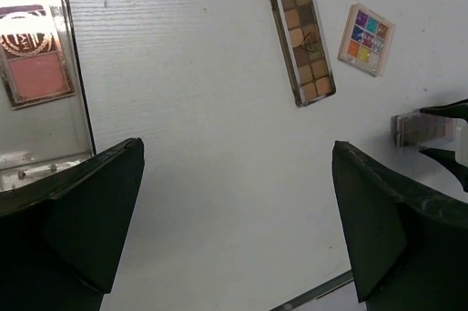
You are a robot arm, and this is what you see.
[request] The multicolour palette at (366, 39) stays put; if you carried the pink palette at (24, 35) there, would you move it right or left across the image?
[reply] right
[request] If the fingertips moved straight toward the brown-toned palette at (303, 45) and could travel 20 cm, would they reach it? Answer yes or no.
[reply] no
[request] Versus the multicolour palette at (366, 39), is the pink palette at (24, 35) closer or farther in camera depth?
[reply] closer
